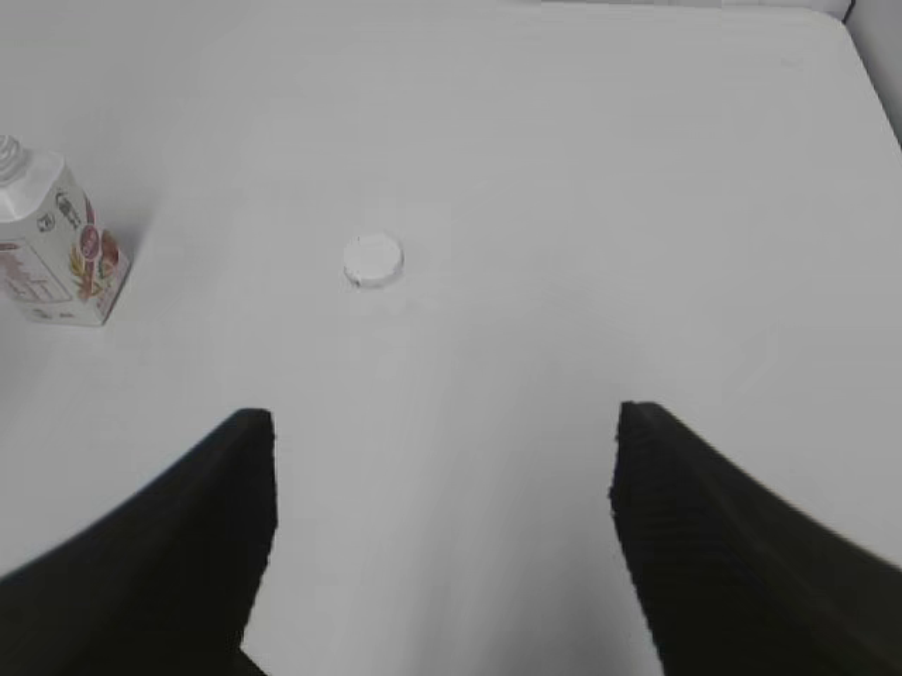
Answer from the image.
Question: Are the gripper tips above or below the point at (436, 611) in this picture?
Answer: above

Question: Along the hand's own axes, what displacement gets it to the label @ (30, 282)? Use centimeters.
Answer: 22.3 cm left, 6.9 cm down, 25.9 cm forward

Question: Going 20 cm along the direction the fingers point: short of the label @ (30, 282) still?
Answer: yes

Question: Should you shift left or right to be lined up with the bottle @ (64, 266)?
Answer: left

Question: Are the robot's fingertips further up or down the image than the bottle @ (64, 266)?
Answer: down

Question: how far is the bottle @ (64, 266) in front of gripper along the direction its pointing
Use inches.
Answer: about 10.2 in

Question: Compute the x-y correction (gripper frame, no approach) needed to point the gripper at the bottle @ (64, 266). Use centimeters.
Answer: 20.2 cm left, 6.0 cm down

